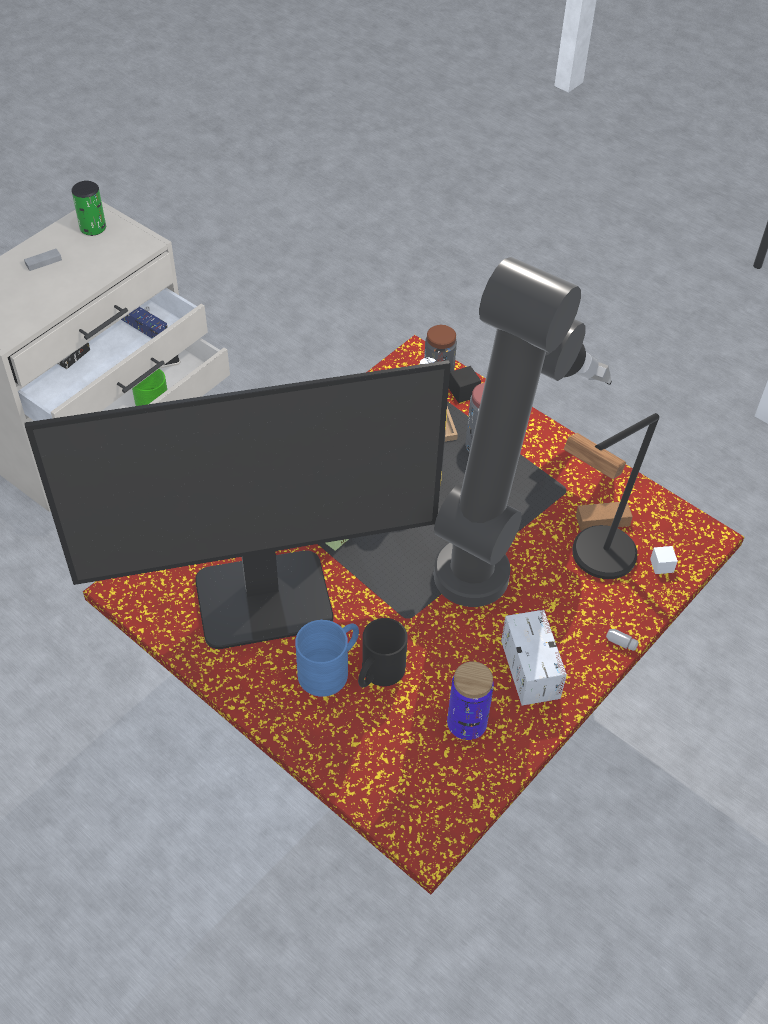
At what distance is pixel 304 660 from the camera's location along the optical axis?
1904 mm

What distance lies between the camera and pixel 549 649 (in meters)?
1.948

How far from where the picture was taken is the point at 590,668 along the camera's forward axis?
2016mm

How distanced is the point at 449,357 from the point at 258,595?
24.65 inches

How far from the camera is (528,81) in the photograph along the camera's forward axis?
14.842 feet

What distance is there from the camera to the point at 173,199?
13.233 feet

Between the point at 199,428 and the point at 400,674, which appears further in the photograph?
the point at 400,674

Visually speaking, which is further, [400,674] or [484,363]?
[484,363]

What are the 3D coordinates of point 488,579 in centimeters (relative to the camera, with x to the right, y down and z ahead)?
(17.9, 11.6, 208.3)

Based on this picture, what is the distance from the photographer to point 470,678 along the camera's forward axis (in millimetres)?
1834

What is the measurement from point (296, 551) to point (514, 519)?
413 mm

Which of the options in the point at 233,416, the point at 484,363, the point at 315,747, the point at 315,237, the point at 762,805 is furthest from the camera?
the point at 315,237

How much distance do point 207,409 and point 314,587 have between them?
49.8 centimetres

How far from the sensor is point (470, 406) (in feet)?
7.308

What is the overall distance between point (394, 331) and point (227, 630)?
1799 millimetres

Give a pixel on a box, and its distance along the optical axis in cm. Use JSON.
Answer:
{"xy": [601, 515], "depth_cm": 218.6}

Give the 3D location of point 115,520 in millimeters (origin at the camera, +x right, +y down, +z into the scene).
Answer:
(-407, 13, 1838)

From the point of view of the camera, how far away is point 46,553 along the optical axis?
122.09 inches
